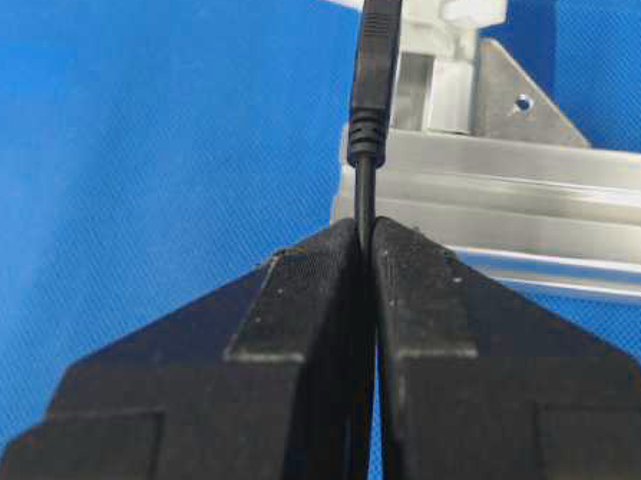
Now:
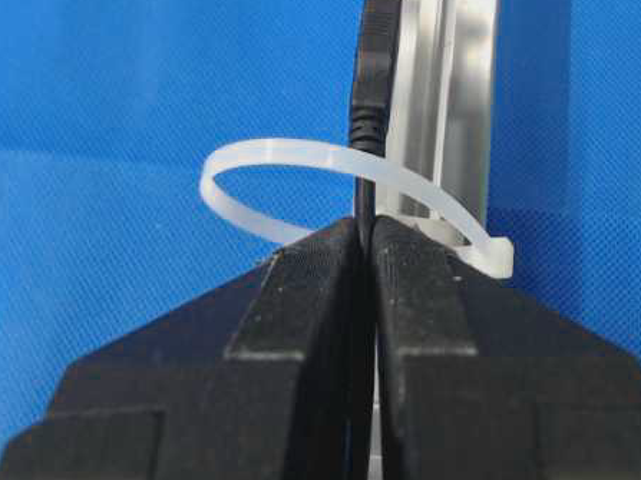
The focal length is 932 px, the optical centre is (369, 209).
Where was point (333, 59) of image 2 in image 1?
out of view
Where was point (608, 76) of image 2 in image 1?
out of view
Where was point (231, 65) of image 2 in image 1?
out of view
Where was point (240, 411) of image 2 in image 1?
on the gripper
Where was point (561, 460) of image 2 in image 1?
on the gripper
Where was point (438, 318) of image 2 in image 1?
on the gripper
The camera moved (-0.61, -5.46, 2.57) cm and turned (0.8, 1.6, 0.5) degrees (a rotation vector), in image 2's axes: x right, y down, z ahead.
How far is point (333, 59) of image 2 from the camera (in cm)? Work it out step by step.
Match in image 1: out of view, so can't triangulate
Depth by eye ≈ 25.5 cm
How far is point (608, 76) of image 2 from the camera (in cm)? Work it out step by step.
Match in image 1: out of view, so can't triangulate
Depth by eye ≈ 25.1 cm
